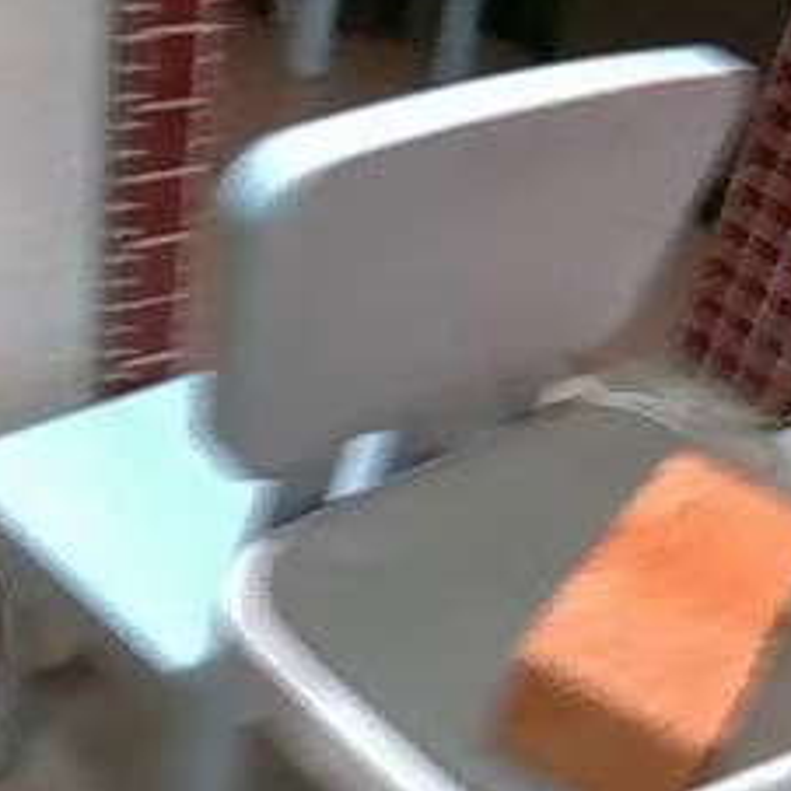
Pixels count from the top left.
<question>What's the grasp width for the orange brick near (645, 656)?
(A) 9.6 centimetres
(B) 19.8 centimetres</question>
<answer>(A)</answer>
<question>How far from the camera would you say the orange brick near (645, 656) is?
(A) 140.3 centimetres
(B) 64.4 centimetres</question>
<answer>(B)</answer>
